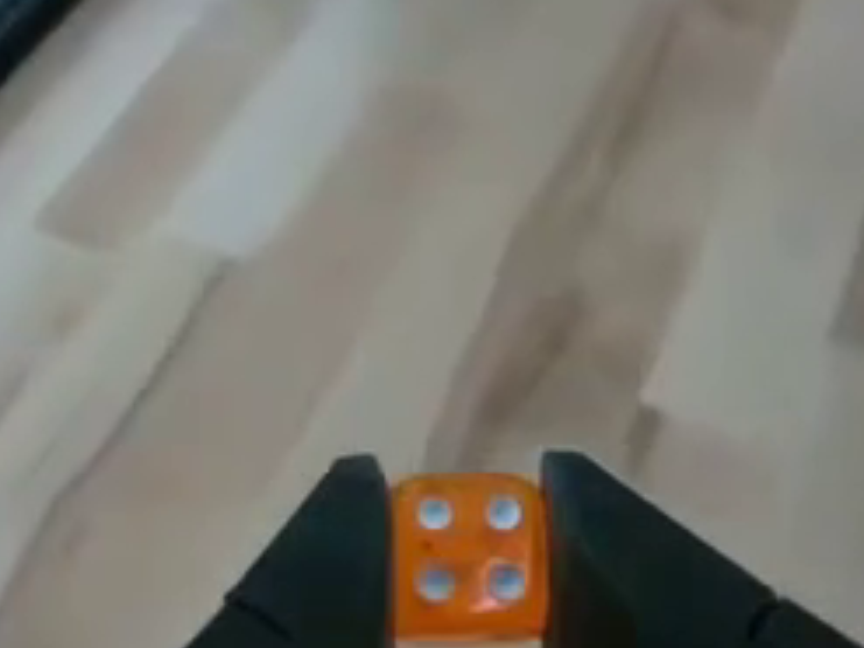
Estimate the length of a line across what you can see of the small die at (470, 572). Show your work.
True size ≈ 1.4 cm
Opposite edges: (470, 474), (470, 639)
Size in the image = 639 - 474 = 165 px
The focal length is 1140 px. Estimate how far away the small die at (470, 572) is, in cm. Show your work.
Depth = focal length × true size / size in the image = 1140 × 1.4 / 165 = 9.7 cm
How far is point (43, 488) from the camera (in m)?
0.342
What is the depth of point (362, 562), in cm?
8.1
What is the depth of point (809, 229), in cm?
37.0
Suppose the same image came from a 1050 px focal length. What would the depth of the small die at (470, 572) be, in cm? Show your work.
Depth = focal length × true size / size in the image = 1050 × 1.4 / 165 = 8.9 cm
